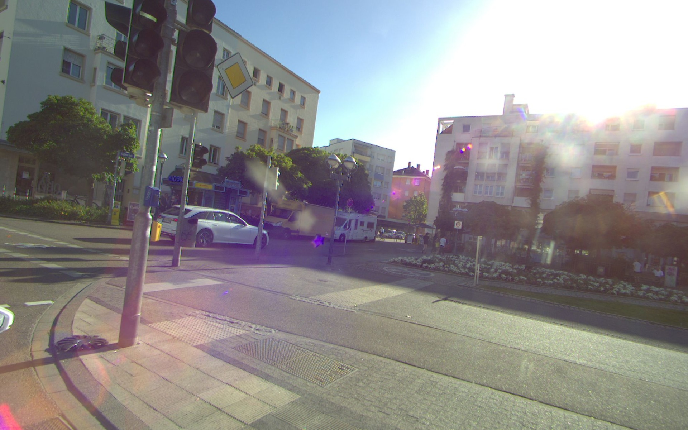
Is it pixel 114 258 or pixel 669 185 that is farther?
pixel 669 185

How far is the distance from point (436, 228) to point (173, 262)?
47.7 m

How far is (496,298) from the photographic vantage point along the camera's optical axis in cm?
998

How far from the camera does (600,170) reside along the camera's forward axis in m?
44.4

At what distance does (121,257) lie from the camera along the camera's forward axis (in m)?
8.99

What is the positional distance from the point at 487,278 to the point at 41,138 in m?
20.9

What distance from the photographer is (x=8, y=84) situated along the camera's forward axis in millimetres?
21210

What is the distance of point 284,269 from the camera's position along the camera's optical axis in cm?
1066

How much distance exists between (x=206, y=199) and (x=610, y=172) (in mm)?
47008

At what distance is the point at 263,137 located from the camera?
131 ft

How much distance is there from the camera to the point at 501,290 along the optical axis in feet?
36.9

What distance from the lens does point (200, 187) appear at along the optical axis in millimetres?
21859

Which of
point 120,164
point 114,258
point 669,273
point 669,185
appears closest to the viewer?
point 114,258

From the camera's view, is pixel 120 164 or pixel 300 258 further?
pixel 120 164

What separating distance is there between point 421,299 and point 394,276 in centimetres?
349

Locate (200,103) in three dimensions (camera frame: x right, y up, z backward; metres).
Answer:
(-1.57, 1.27, -3.83)

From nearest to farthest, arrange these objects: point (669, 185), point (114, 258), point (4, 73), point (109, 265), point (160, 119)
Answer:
point (160, 119) → point (109, 265) → point (114, 258) → point (4, 73) → point (669, 185)

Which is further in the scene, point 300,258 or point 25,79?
point 25,79

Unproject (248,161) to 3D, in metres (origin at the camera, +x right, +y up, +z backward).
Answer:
(-7.44, 4.65, -27.04)

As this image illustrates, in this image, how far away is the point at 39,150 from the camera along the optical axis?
56.7ft

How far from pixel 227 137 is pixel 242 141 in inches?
71.9

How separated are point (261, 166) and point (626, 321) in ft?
75.0

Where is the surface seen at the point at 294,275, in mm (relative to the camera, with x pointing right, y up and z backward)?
(-1416, -1350, -9724)
